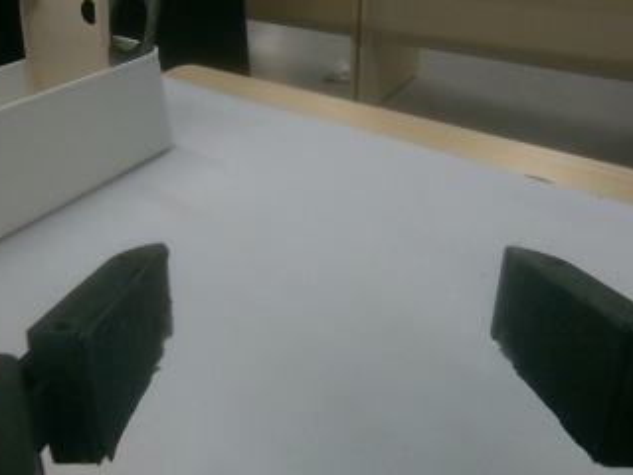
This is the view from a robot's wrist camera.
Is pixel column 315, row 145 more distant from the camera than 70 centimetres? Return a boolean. False
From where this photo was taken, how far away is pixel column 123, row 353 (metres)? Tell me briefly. Pixel column 123, row 353 sits 0.071 metres from the camera.
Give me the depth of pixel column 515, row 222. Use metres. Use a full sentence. Pixel column 515, row 222 appears at a camera distance of 0.327 metres.
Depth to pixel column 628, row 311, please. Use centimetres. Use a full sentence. Looking through the camera, pixel column 628, row 311 is about 7.1 centimetres away.
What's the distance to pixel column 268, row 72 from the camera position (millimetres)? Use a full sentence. Along the camera's viewing axis, pixel column 268, row 72 is 2346 millimetres out.
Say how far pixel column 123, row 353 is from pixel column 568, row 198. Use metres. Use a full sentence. A straight line from pixel column 123, row 353 to pixel column 568, row 198 would be 0.364 metres long.
